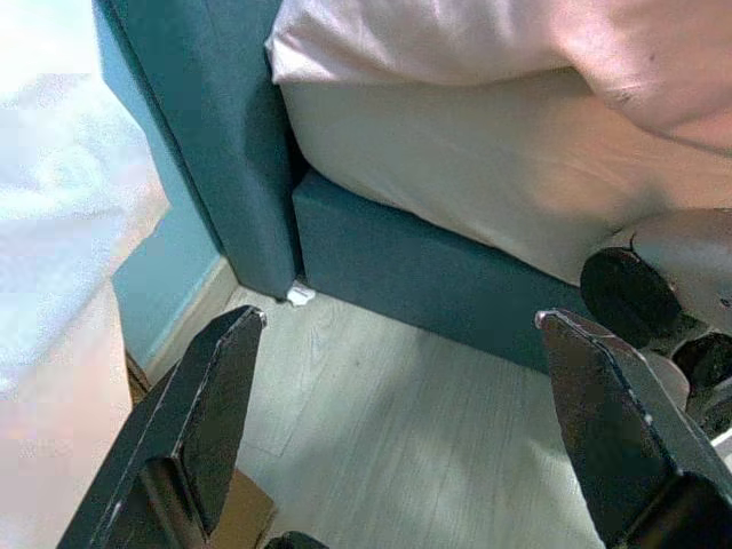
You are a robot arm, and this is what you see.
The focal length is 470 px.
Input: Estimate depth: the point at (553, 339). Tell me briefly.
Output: Looks like 10.3 cm.
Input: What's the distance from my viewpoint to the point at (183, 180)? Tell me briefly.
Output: That's 53.7 cm.
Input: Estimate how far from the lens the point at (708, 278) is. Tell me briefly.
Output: 30.0 cm from the camera.
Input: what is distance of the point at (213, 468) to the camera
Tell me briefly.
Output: Its depth is about 7.8 cm.
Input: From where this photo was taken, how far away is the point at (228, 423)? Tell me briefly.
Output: Its depth is about 8.4 cm.
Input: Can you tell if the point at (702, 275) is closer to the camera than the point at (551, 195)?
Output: yes
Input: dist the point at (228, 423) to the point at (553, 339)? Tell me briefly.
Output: Close to 7.1 cm.
